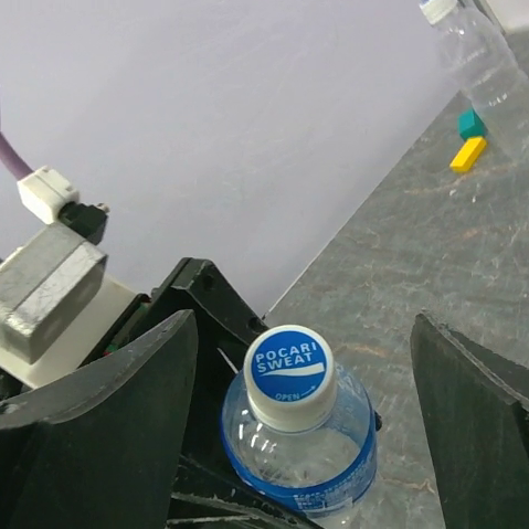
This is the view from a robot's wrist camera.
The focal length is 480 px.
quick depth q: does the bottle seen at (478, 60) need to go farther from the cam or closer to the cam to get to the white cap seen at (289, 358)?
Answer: closer
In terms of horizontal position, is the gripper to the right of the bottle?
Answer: No.
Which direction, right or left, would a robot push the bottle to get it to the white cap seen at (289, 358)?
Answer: left
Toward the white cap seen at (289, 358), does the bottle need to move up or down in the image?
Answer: down
